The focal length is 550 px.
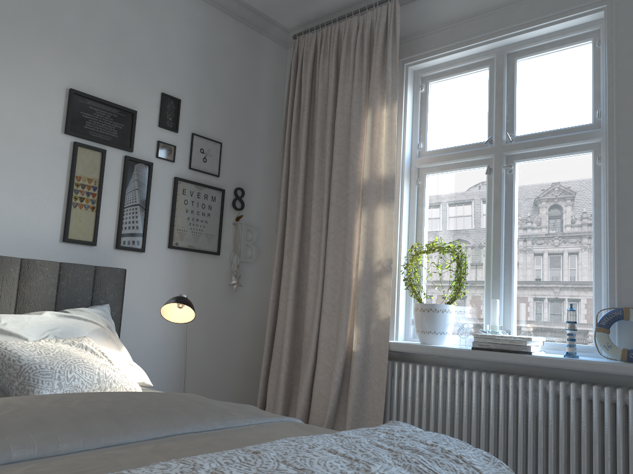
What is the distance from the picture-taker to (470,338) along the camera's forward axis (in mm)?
2865

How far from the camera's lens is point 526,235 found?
9.07ft

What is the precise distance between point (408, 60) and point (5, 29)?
2085 millimetres

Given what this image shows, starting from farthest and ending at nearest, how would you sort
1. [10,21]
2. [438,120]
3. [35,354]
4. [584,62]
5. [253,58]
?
[253,58], [438,120], [584,62], [10,21], [35,354]

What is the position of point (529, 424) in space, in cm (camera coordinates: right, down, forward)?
(92, 77, 238)

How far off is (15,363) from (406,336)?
198 centimetres

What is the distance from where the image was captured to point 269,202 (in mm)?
3740

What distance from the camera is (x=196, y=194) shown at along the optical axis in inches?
129

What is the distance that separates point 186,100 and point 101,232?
0.97 m

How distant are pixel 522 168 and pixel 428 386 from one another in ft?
3.99

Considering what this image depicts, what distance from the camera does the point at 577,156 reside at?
8.70 ft

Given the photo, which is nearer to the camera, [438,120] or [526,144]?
[526,144]

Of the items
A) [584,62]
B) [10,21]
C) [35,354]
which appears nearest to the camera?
[35,354]

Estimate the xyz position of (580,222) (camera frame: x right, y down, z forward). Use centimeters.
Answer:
(125, -12, 260)

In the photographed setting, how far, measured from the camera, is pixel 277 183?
381 cm

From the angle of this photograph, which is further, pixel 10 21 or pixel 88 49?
pixel 88 49

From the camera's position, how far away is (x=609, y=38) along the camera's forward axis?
2491 mm

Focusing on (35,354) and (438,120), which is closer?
(35,354)

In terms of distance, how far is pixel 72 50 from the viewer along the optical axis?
2.74m

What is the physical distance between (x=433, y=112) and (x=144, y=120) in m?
1.65

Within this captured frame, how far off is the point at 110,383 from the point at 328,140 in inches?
73.2

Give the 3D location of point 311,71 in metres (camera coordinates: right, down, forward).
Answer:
(-0.03, -1.09, 3.41)

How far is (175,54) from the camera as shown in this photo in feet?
10.5
